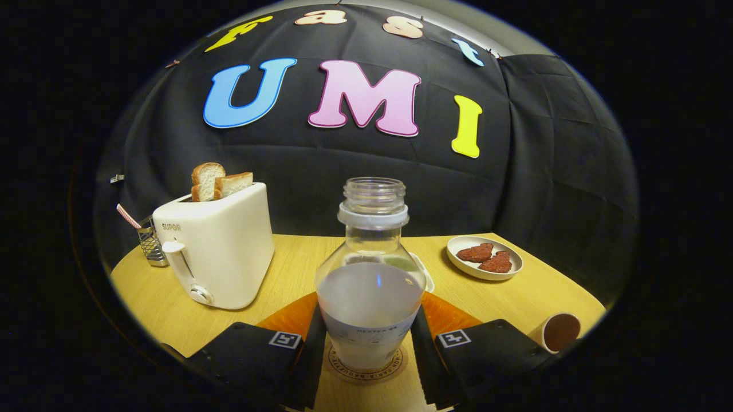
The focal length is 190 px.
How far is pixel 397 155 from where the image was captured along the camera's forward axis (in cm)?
55.5

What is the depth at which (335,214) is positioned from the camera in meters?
0.55

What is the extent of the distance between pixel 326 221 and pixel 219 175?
350 mm

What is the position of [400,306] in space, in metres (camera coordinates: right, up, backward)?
(0.015, -0.053, -0.083)

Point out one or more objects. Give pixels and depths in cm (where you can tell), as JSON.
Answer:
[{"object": "round coaster", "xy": [367, 377]}, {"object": "white oval plate", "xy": [458, 257]}, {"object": "metal mesh holder", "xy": [152, 243]}, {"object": "striped straw", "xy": [127, 216]}, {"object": "white toaster", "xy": [220, 245], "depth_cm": 14.7}, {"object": "table", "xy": [166, 303]}]

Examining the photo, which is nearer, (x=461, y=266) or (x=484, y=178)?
(x=461, y=266)

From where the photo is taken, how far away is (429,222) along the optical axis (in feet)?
2.21

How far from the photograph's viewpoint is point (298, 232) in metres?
0.53

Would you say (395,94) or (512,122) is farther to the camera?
(512,122)

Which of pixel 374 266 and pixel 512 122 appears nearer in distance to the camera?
pixel 374 266

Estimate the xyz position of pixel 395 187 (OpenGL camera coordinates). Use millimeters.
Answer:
(11, 14, -86)

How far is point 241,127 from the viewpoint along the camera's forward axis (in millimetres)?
383

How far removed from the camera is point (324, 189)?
0.52 m

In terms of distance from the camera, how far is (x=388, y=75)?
45.7cm

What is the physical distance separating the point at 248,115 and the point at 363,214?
0.56 metres

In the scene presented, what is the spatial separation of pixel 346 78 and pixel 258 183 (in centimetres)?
45.2

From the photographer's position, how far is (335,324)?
0.09 meters

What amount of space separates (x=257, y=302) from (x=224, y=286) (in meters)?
0.07
